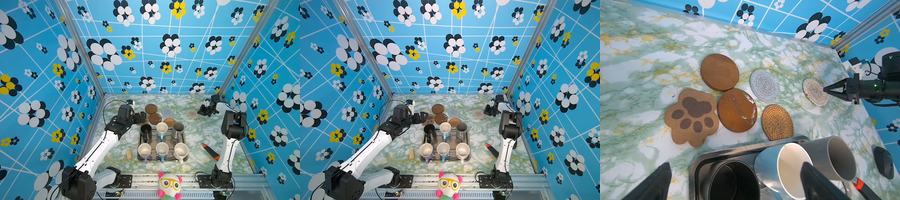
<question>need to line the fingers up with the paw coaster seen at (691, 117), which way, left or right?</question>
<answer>left</answer>
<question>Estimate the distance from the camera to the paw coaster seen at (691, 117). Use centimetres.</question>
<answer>29.7 cm</answer>
